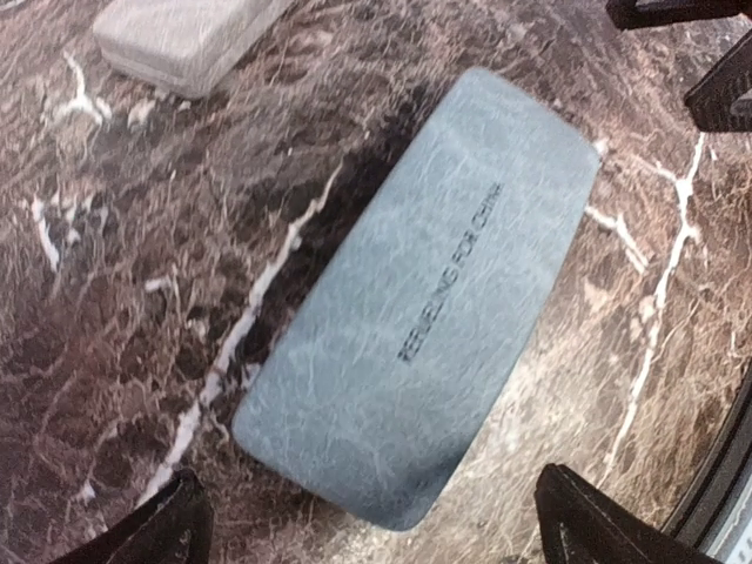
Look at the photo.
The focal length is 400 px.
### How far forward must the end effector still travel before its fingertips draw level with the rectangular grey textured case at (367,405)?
about 2.4 cm

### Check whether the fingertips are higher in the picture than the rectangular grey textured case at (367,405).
no

